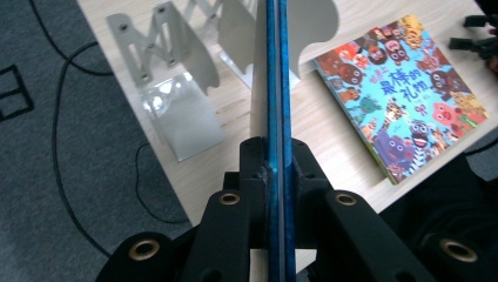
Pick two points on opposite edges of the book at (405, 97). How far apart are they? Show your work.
Real size ≈ 25.8 cm
Edges: (364, 34), (442, 152)
Size in pixels = √((442 − 364)² + (152 − 34)²) = 141 px
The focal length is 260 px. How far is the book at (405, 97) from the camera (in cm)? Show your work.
Depth = focal length × real size ÷ size in pixels = 260 × 25.8 ÷ 141 = 47.6 cm
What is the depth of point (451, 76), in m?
0.499
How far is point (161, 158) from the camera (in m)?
0.401
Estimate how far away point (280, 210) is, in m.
0.082
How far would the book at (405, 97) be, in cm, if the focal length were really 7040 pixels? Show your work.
Depth = focal length × real size ÷ size in pixels = 7040 × 25.8 ÷ 141 = 1288.2 cm
